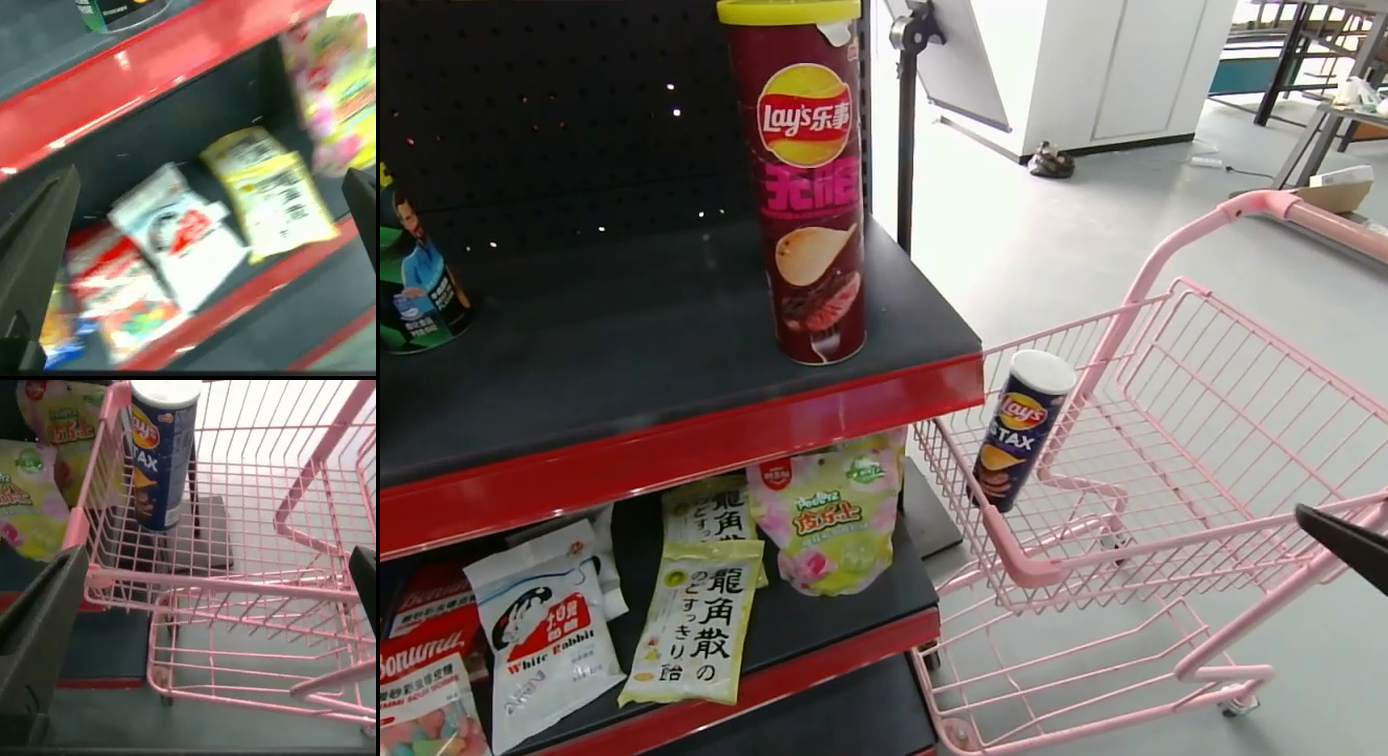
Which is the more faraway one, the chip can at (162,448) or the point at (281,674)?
The point at (281,674).

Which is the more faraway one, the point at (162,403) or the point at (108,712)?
The point at (108,712).

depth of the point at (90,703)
Roughly 968 mm.

